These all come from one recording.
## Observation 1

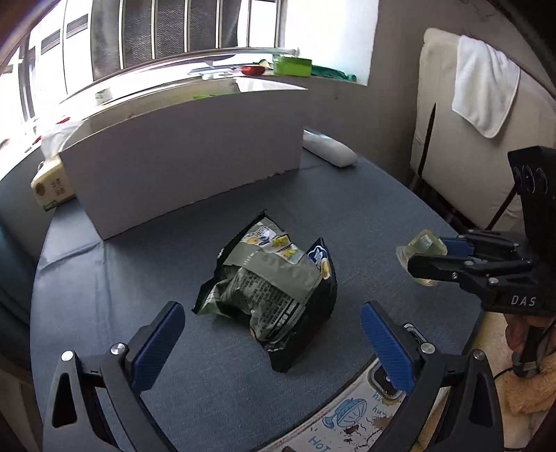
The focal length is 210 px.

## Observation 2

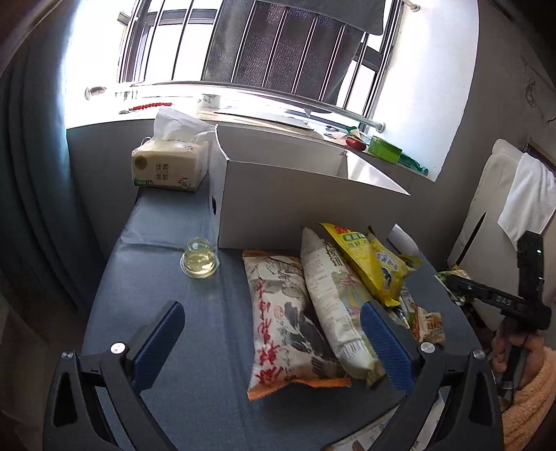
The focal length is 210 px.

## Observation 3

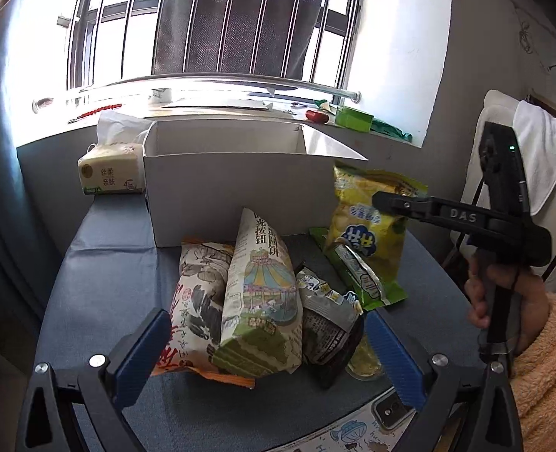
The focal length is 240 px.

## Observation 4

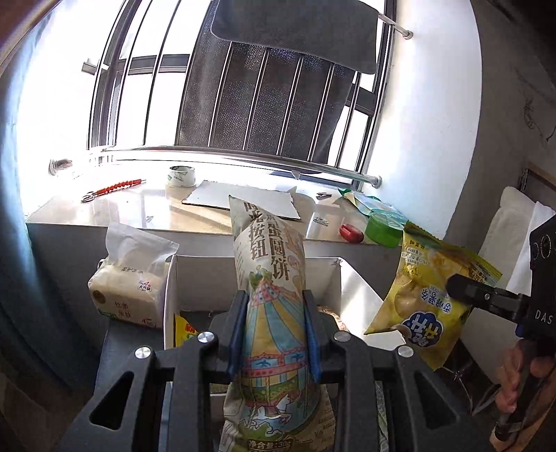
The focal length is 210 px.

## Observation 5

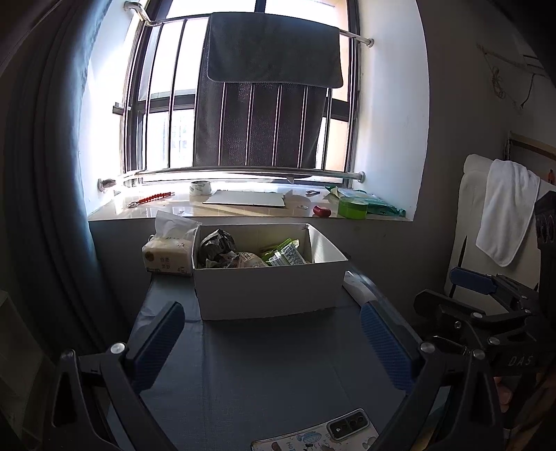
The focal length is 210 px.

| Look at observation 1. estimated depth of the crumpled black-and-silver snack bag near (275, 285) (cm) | 12 |
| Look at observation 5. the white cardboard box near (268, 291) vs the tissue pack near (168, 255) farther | tissue pack |
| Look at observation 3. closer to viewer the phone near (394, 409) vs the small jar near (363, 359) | phone |
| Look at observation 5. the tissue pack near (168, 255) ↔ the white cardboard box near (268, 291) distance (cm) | 27 |
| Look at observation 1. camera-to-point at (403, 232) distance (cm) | 22 |
